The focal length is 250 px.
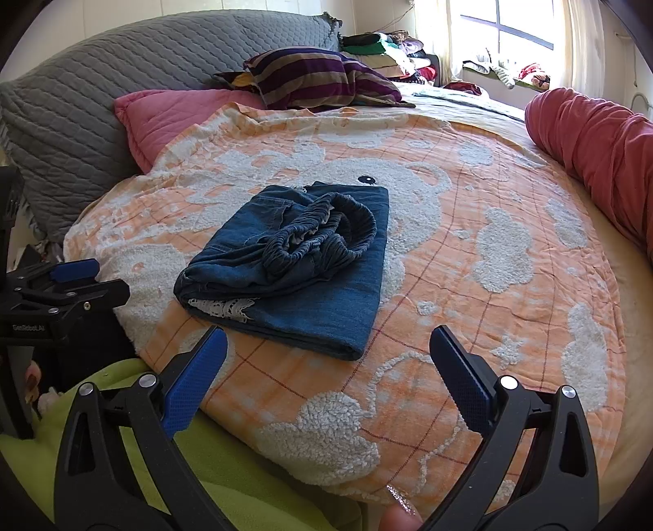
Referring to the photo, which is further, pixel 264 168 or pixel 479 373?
pixel 264 168

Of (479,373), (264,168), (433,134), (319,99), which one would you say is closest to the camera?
(479,373)

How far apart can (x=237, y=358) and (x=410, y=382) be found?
0.464 ft

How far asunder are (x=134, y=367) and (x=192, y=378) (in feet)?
0.746

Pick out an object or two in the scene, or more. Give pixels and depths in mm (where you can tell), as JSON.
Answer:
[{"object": "pants", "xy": [293, 266], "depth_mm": 204}, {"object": "grey quilted headboard", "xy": [121, 69]}]

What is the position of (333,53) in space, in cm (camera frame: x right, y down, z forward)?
(2.5, -78.1, 71.4)

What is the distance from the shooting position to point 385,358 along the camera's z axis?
0.595 feet

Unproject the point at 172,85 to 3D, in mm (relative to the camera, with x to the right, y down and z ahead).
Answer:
(-555, -628, 609)

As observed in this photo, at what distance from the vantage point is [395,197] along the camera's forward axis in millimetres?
355

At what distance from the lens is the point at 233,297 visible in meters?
0.205

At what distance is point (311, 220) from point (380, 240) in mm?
86

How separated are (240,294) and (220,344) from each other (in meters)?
0.107

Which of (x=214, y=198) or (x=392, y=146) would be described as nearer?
(x=214, y=198)

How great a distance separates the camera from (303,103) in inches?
27.97

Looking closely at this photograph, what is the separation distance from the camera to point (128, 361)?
206mm

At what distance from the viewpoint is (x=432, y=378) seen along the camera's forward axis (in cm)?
16.3

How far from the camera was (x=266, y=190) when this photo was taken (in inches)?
12.62

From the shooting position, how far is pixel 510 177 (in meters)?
0.400
